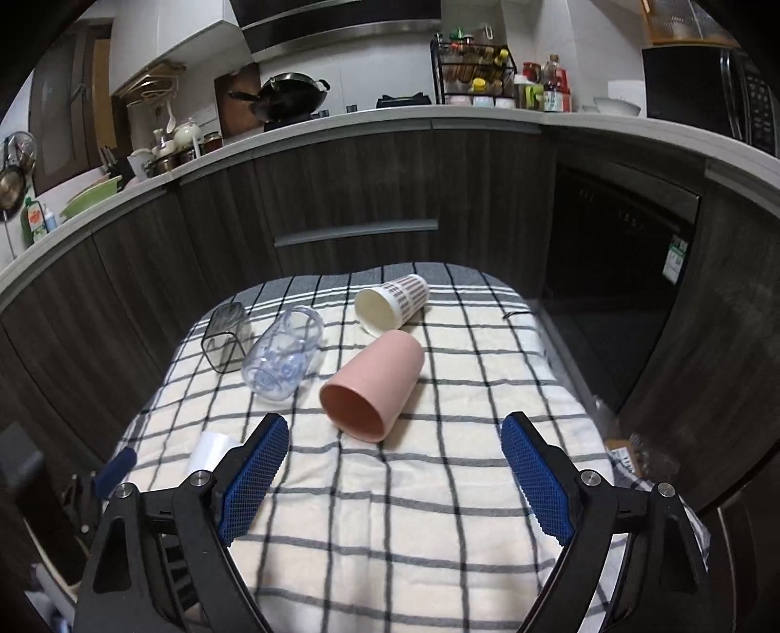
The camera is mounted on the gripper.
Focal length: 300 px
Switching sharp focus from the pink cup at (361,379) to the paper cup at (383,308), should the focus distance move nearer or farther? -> farther
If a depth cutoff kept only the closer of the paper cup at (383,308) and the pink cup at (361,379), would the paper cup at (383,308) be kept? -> no
